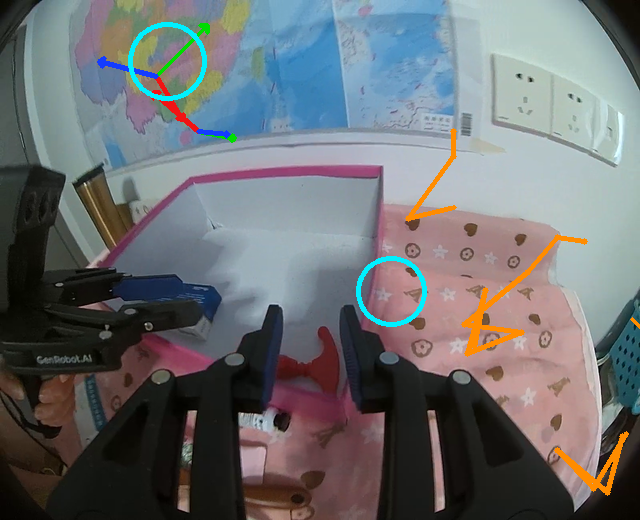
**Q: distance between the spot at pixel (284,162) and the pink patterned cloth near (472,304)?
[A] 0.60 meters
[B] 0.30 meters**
B

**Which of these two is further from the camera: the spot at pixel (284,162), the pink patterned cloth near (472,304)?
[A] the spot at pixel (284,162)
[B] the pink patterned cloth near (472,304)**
A

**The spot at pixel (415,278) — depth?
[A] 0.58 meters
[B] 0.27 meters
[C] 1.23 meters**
B

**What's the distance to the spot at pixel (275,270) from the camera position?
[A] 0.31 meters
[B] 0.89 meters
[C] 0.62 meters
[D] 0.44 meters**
A

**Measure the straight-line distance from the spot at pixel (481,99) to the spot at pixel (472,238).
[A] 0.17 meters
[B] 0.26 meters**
A

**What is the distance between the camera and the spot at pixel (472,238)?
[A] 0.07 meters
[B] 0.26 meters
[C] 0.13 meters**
B

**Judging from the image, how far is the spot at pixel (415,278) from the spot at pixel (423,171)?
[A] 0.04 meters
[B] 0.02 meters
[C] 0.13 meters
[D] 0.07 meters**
C

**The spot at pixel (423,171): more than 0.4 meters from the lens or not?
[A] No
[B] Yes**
A

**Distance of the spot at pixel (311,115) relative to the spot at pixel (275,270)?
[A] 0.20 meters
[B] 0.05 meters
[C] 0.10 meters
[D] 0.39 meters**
A

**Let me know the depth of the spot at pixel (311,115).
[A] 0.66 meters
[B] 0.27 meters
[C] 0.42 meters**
B

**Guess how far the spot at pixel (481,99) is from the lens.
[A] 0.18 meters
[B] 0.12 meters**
A

